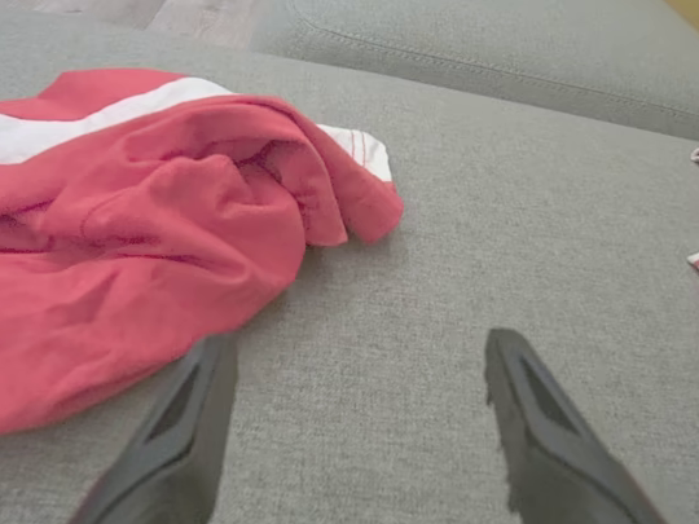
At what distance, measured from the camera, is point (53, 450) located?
0.166 meters

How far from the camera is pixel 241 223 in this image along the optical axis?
194 mm

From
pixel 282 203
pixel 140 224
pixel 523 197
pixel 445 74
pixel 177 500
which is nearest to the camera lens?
pixel 177 500

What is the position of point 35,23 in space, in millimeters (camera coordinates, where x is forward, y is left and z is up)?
(393, 192, 146)

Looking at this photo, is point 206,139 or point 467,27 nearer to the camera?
point 206,139

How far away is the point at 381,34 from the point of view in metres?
0.585

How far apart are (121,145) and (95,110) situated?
0.079 meters

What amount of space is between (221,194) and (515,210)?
0.506 feet

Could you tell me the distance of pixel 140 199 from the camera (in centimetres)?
18.2

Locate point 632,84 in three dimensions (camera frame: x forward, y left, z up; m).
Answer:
(0.616, -0.274, 0.172)

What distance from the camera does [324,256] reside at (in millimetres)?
242

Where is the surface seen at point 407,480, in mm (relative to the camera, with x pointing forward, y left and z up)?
(178, -17, -63)

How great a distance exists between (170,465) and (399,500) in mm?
110

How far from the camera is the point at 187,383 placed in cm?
9.3

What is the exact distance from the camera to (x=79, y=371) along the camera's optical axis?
160 millimetres

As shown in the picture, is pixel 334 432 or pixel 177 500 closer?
pixel 177 500

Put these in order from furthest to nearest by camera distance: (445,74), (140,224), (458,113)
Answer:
1. (445,74)
2. (458,113)
3. (140,224)

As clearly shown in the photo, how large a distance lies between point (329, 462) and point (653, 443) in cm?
10.9

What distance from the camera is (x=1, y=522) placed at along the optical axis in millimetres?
151

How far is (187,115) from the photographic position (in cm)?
20.3

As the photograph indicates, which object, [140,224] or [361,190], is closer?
[140,224]

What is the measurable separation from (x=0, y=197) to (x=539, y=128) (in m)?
0.299
